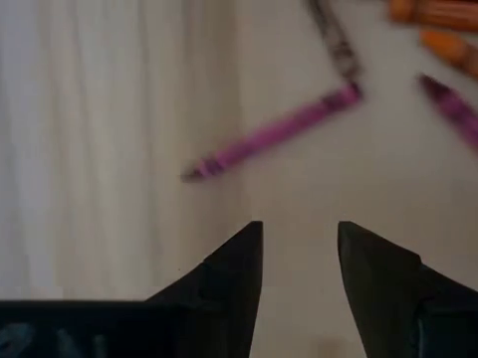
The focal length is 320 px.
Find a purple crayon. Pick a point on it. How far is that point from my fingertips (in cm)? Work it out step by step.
Where the fingertips would meet: at (308, 238), depth ≈ 11.0 cm
Purple crayon: at (279, 130), depth ≈ 14.6 cm
Forward = object depth − fingertip depth = 14.6 − 11.0 = 3.6 cm
Right of the fingertips ≈ -1.0 cm
Down from the fingertips ≈ -4.2 cm
Distance = √(forward² + right² + down²) = √(3.6² + (-1.0)² + (-4.2)²) = 5.6 cm
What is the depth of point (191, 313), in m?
0.037
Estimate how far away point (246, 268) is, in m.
0.072
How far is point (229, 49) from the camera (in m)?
0.149
